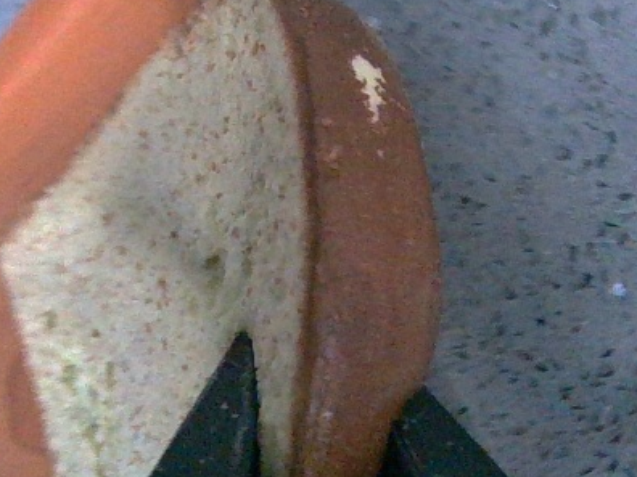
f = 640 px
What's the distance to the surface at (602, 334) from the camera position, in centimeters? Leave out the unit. 12.1
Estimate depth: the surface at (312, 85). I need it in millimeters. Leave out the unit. 79
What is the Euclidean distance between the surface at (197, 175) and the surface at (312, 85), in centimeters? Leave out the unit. 4.9
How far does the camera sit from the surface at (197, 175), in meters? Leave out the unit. 0.122
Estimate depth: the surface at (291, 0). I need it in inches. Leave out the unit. 3.5
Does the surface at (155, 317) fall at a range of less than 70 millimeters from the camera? no
